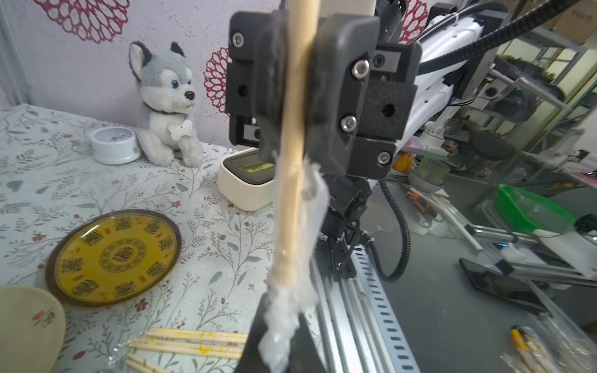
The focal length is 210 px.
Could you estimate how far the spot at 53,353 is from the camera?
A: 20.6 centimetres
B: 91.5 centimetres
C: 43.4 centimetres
A: 20.6 centimetres
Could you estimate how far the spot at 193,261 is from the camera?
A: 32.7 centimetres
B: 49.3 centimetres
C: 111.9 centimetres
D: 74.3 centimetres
A: 32.7 centimetres
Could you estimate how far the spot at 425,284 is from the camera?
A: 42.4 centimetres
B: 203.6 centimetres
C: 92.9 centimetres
A: 42.4 centimetres
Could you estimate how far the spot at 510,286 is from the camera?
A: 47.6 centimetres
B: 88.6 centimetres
A: 47.6 centimetres
